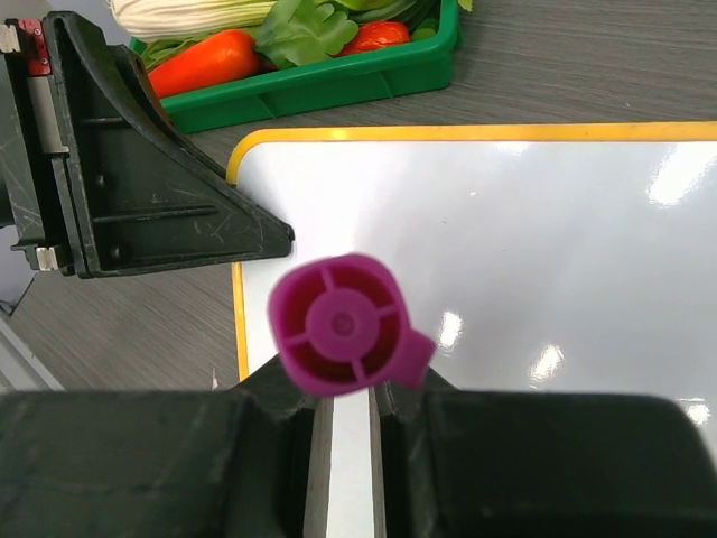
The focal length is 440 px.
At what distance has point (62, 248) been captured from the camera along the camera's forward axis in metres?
0.172

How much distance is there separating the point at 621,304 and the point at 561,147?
0.057 metres

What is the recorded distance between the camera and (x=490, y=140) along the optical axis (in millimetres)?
154

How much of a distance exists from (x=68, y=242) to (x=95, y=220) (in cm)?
1.7

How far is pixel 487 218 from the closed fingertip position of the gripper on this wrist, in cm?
6.4

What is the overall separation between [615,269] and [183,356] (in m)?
0.361

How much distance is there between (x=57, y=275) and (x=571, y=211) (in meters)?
0.558

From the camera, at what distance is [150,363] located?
411 millimetres

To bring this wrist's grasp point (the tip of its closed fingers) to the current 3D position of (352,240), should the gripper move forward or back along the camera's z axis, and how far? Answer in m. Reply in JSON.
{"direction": "forward", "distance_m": 0.044}

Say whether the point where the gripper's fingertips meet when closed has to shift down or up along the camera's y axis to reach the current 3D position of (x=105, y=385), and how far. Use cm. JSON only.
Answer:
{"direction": "down", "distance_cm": 9.6}

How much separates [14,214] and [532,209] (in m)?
0.193

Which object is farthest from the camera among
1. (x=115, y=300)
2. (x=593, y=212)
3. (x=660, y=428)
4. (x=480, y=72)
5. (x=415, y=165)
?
(x=115, y=300)

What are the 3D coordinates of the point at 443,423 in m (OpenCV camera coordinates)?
(0.007, 0.013, 0.036)

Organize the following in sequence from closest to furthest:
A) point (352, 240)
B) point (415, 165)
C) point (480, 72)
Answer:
point (415, 165)
point (352, 240)
point (480, 72)

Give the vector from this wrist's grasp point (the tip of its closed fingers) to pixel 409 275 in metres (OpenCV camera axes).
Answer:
(0.023, -0.015, 0.035)

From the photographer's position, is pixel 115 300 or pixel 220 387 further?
pixel 115 300

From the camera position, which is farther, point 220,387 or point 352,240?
point 220,387

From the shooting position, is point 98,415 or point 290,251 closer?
point 98,415

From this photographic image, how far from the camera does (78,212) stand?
0.171m

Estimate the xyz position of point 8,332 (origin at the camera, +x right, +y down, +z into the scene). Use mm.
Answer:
(-415, 75, 512)

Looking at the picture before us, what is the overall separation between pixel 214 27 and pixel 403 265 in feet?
1.158

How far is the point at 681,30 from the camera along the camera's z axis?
1.026ft

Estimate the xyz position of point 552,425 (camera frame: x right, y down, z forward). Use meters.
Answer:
(0.015, 0.012, 0.033)

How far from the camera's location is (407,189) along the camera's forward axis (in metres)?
0.176

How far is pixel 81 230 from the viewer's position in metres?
0.173

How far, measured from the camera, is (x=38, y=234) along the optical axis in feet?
0.548

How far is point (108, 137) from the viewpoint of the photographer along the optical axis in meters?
0.175
